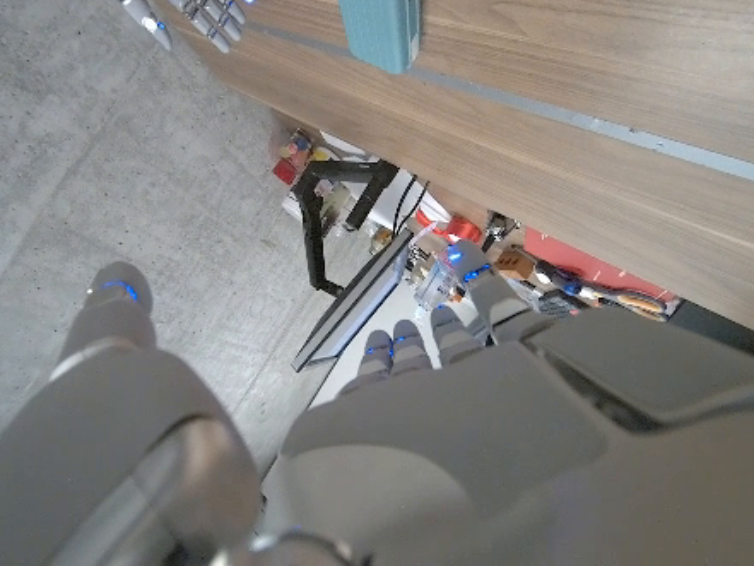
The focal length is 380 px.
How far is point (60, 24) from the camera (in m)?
0.737
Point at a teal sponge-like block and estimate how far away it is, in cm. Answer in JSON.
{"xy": [377, 0], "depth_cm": 34.2}
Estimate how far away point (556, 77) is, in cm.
34.7
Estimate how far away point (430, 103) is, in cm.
50.2
